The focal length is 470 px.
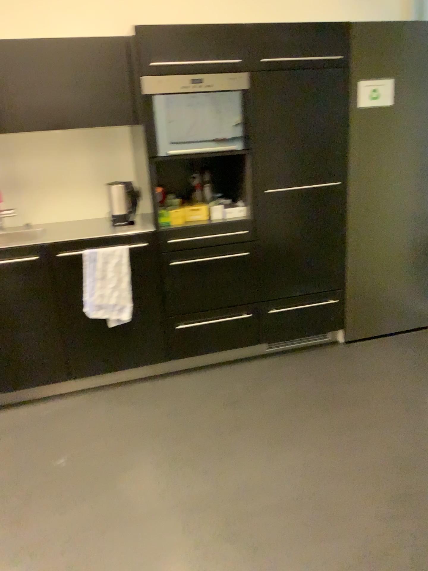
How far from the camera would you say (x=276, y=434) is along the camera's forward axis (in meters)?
2.24

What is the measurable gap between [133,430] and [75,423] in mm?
321

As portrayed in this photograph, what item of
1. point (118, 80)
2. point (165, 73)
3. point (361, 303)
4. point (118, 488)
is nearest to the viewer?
point (118, 488)

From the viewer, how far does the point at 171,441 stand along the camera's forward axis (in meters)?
2.24

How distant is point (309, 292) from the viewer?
2.96 metres

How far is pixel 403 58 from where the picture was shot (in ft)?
8.85

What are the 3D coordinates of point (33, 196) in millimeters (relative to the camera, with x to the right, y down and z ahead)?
(-1095, -505, 2896)

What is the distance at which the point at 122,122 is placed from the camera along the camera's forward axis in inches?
101

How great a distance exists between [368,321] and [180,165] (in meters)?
1.61

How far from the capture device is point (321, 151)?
2.72 metres

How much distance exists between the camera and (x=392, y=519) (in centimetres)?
172

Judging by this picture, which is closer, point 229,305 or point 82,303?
point 82,303

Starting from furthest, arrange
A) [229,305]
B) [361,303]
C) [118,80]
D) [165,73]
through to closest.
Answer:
[361,303] > [229,305] > [118,80] > [165,73]

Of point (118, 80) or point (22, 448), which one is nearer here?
point (22, 448)

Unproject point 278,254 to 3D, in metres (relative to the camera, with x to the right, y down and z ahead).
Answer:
(0.39, -0.15, 2.82)

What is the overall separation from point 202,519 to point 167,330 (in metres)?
1.16

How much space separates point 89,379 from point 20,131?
139cm

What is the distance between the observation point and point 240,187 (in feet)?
8.75

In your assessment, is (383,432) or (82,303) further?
(82,303)

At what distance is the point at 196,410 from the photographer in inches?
97.6

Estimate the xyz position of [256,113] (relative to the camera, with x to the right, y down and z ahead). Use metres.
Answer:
(0.23, -0.89, 2.55)

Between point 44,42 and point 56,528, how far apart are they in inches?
88.0

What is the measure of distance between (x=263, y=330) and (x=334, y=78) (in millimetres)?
1503
